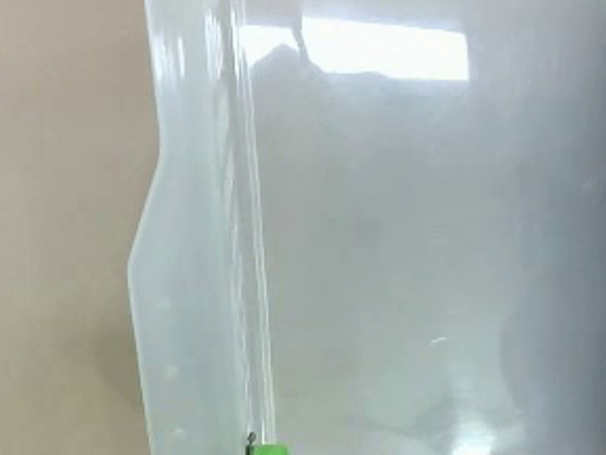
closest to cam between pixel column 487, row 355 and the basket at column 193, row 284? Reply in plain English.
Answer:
Comparing how far pixel column 487, row 355 and the basket at column 193, row 284 are from the camera, the nearer is the basket at column 193, row 284.
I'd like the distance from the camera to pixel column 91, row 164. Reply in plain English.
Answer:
In this image, the depth of pixel column 91, row 164 is roughly 19.8 centimeters.
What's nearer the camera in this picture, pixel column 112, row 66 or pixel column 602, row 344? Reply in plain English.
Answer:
In the comparison between pixel column 112, row 66 and pixel column 602, row 344, the closer to the camera is pixel column 112, row 66.
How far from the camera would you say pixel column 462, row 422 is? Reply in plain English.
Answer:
The depth at pixel column 462, row 422 is 22.6 centimeters.
